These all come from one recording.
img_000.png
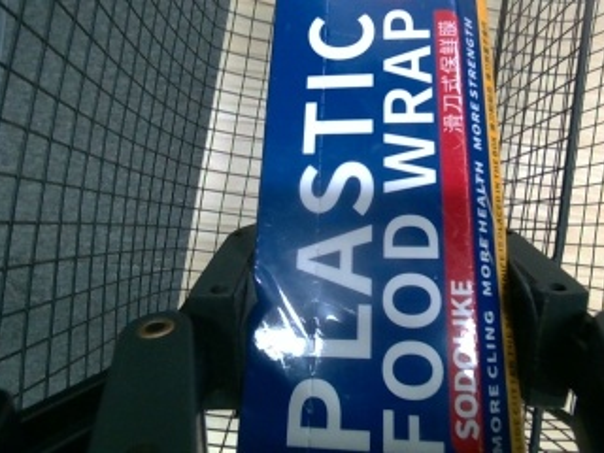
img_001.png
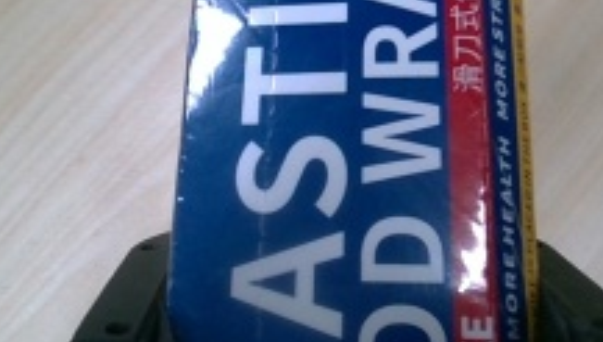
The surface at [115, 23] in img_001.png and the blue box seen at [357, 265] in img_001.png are 184 millimetres apart.
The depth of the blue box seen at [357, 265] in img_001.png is 80 millimetres.
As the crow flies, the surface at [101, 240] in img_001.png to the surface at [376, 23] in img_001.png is 164 millimetres.
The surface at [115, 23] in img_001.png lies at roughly 232 millimetres from the camera.
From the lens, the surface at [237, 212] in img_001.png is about 84 millimetres away.
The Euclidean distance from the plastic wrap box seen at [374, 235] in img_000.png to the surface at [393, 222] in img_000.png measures 5 millimetres.
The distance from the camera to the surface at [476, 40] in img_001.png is 90 millimetres.
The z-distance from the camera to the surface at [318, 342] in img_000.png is 77 millimetres.
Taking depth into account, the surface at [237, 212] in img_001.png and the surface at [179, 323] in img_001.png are 17 millimetres apart.
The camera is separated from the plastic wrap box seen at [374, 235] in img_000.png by 81 millimetres.
